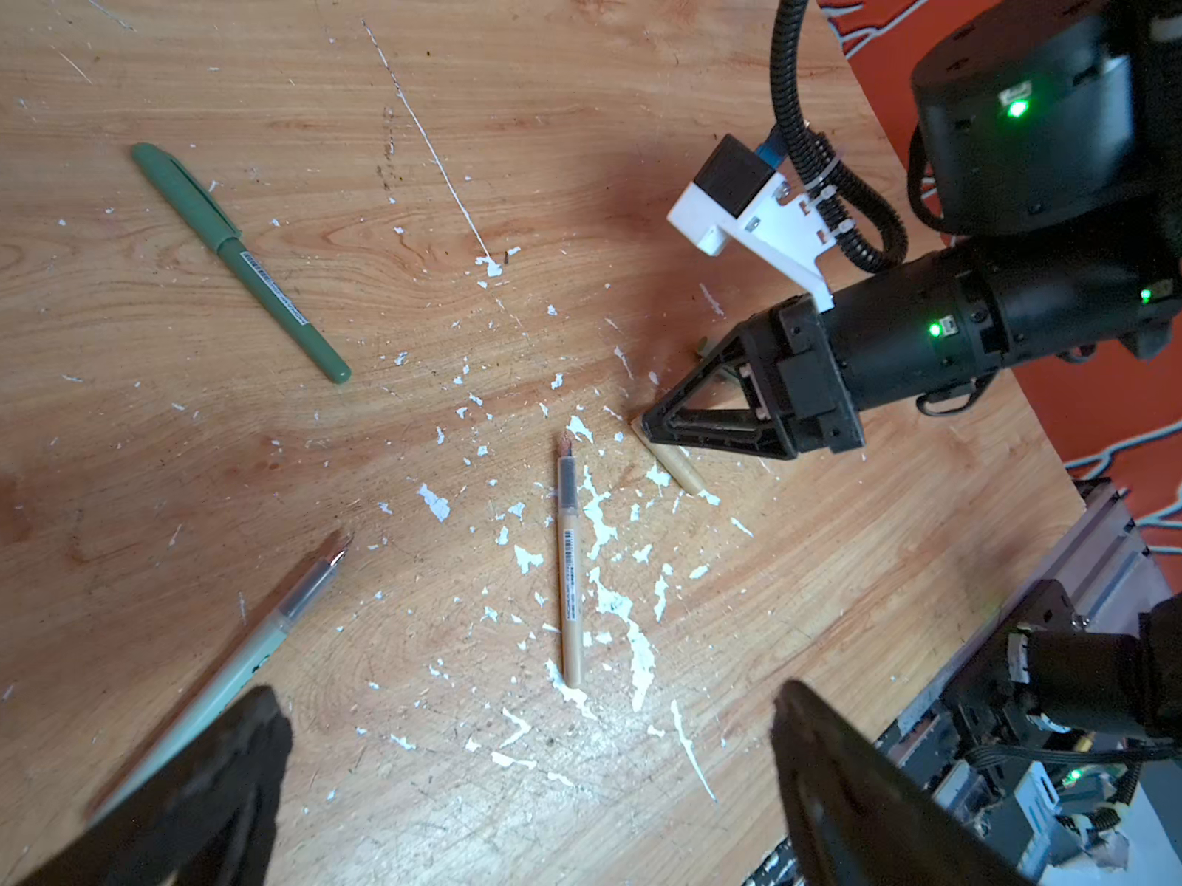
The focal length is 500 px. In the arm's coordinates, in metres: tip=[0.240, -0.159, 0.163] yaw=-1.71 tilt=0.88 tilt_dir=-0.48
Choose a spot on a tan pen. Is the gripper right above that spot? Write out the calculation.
Tan pen: at (565, 441)
Where the gripper would land: (390, 658)
Error right in the picture ~ 0.090 m
Error up in the picture ~ 0.107 m
Picture right, in the arm's axes = (cos(yaw), sin(yaw)) = (cos(-1.71), sin(-1.71)) = (-0.139, -0.990)
Picture up, in the arm's axes = (-sin(yaw), cos(yaw)) = (0.990, -0.139)
Move = error right * picture right + error up * picture up = 0.090 * (-0.139, -0.990) + 0.107 * (0.990, -0.139) = (0.093, -0.104) m
Target = tip + move = (0.240, -0.159) + (0.093, -0.104) = (0.333, -0.263) m
Length of the move = sqrt(0.093**2 + (-0.104)**2) = 0.140 m
Lined up (within 0.02 m)? 0.140 >= 0.02, so no
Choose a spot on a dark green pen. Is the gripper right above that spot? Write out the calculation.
Dark green pen: at (166, 173)
Where the gripper would land: (390, 658)
Error right in the picture ~ -0.123 m
Error up in the picture ~ 0.203 m
Picture right, in the arm's axes = (cos(yaw), sin(yaw)) = (cos(-1.71), sin(-1.71)) = (-0.139, -0.990)
Picture up, in the arm's axes = (-sin(yaw), cos(yaw)) = (0.990, -0.139)
Move = error right * picture right + error up * picture up = -0.123 * (-0.139, -0.990) + 0.203 * (0.990, -0.139) = (0.218, 0.094) m
Target = tip + move = (0.240, -0.159) + (0.218, 0.094) = (0.458, -0.065) m
Length of the move = sqrt(0.218**2 + 0.094**2) = 0.237 m
Lined up (within 0.02 m)? 0.237 >= 0.02, so no
